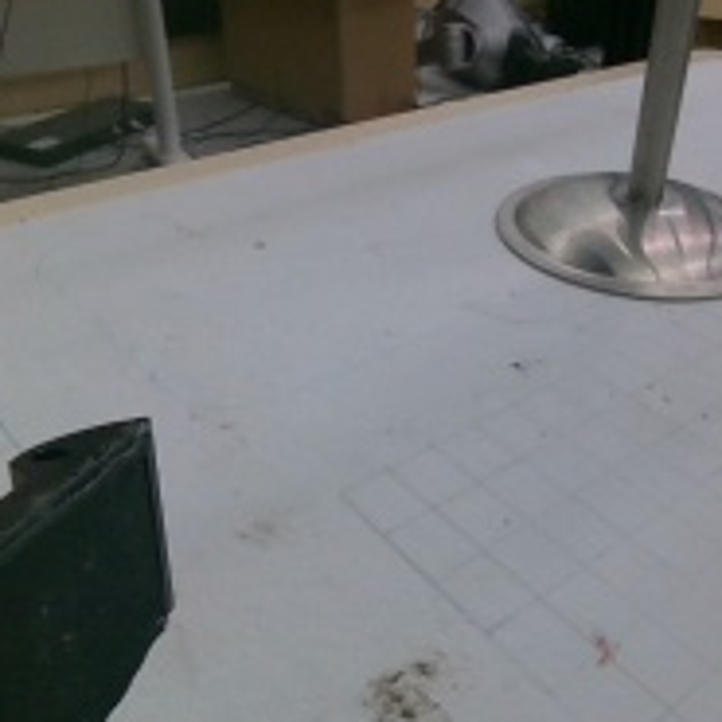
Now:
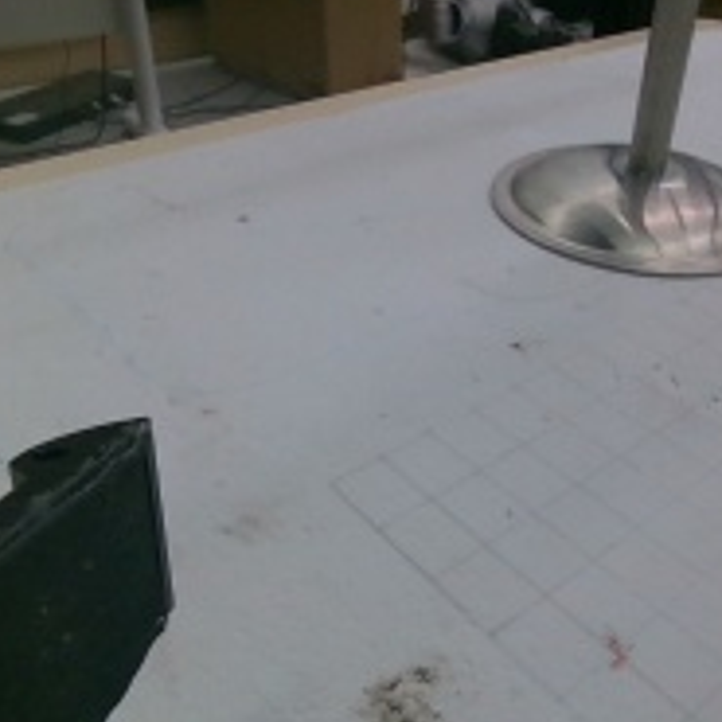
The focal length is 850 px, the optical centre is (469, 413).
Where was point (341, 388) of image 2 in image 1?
[351, 404]
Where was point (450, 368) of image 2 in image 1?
[454, 386]
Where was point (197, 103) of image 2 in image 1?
[215, 127]
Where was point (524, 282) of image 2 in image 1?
[526, 306]
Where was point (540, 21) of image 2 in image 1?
[552, 48]
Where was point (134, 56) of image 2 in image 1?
[154, 84]
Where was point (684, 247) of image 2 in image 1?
[681, 272]
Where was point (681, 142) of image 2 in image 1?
[678, 171]
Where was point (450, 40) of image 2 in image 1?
[463, 67]
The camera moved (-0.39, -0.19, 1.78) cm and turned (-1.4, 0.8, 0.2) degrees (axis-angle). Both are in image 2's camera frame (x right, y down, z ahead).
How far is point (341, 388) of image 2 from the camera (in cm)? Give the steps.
Match in image 1: (351, 404)
Lens distortion: small
Without the rotation = (351, 404) rotated by (1.4, -0.8, -0.2) degrees = (339, 384)
Disparity in y = 384 - 388 = -4 px, too small to triangulate
Depth ≈ 29.7 cm
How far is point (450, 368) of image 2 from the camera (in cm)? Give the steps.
Match in image 1: (454, 386)
Lens distortion: small
Without the rotation = (454, 386) rotated by (1.4, -0.8, -0.2) degrees = (442, 365)
Disparity in x = 442 - 450 = -8 px, too small to triangulate
Depth ≈ 30.9 cm
